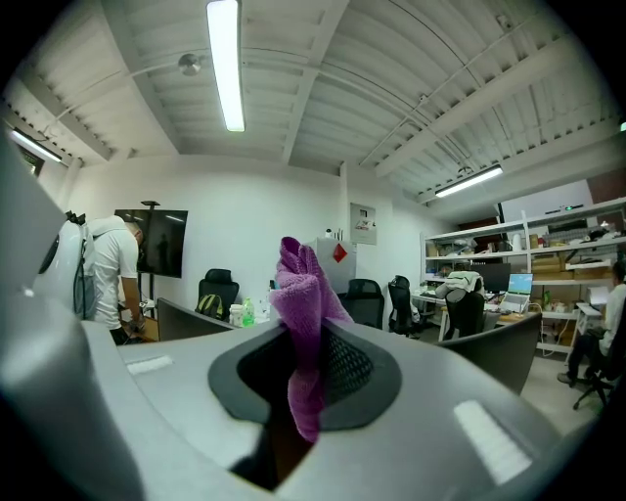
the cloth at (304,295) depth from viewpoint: 0.1 m
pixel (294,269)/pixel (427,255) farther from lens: Pixel (427,255)
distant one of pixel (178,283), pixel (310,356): Pixel (178,283)
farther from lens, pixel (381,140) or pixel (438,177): Pixel (438,177)
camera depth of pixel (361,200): 2.0 m
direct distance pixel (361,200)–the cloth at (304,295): 2.2 m
